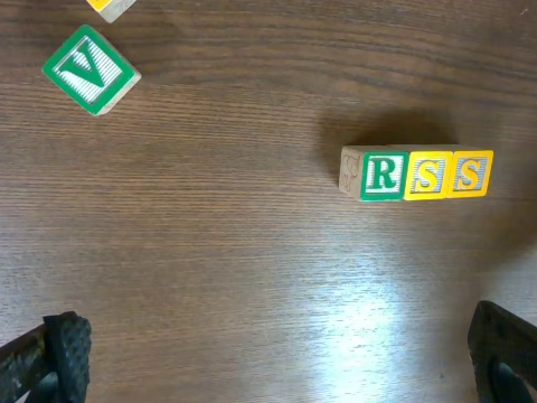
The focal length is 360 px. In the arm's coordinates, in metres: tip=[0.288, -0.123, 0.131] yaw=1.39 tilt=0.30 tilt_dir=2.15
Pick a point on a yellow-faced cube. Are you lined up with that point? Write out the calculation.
Yellow-faced cube: at (472, 162)
Going straight down, the gripper lands at: (217, 199)
Error right in the picture ≈ 0.158 m
Error up in the picture ≈ 0.024 m
Picture right, in the arm's axes = (cos(yaw), sin(yaw)) = (cos(1.39), sin(1.39)) = (0.180, 0.984)
Picture up, in the arm's axes = (-sin(yaw), cos(yaw)) = (-0.984, 0.180)
Move = error right × picture right + error up × picture up = 0.158 × (0.180, 0.984) + 0.024 × (-0.984, 0.180) = (0.005, 0.160) m
New position = tip + move = (0.288, -0.123) + (0.005, 0.160) = (0.293, 0.037) m
Length of the move = √(0.005² + 0.160²) = 0.160 m
Lined up (within 0.02 m)? 0.160 ≥ 0.02, so no
